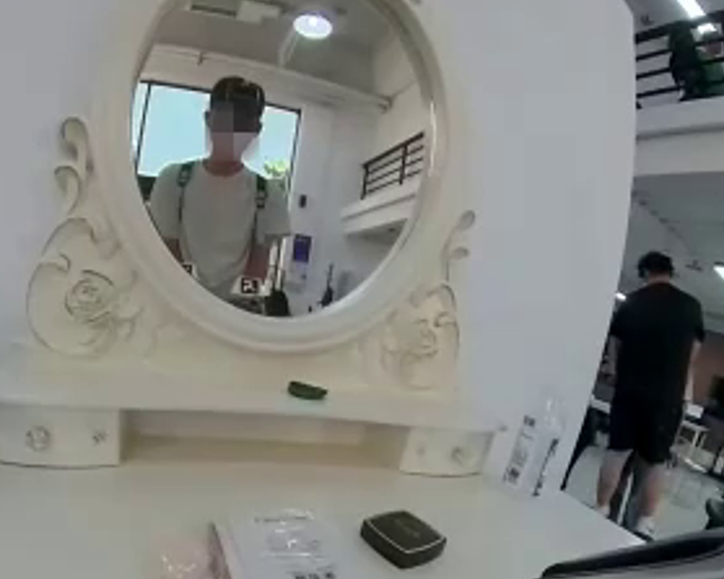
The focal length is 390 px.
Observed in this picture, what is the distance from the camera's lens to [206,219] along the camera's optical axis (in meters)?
0.540

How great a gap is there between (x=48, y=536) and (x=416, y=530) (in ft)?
1.128

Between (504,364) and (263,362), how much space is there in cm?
48.8

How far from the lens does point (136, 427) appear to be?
1.481 feet

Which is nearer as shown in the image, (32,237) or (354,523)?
(354,523)

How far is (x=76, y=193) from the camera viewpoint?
42.7 centimetres

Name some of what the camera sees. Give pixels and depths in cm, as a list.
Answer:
- packet (281, 549): 28.3 cm

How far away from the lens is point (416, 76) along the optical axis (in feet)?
2.300

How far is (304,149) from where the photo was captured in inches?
24.16

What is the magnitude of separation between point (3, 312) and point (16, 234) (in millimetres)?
104

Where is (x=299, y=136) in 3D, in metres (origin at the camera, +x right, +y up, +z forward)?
(-0.087, 0.235, 0.610)

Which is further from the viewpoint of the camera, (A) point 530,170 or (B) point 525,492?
(A) point 530,170

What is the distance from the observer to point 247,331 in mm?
519

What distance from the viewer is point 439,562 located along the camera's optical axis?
320 millimetres

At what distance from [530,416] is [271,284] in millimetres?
426

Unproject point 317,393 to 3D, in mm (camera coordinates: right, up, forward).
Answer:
(-57, -136, 508)

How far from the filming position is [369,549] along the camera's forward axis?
0.316m

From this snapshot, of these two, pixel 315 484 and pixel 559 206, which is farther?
pixel 559 206
